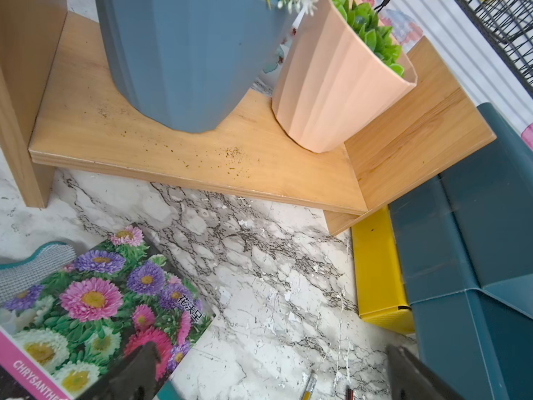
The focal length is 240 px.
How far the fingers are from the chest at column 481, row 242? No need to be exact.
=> 26 cm.
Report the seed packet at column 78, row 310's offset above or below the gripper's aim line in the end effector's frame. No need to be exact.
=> You'd move 4 cm down.
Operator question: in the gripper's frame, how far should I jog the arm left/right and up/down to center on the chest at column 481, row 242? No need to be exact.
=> The gripper should go 21 cm to the right and 4 cm down.
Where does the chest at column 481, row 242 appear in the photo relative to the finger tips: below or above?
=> The chest at column 481, row 242 appears above the finger tips in the photo.
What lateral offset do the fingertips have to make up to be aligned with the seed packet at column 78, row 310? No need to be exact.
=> Close to 14 cm to the left.
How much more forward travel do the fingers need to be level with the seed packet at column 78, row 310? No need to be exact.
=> 6 cm or so.
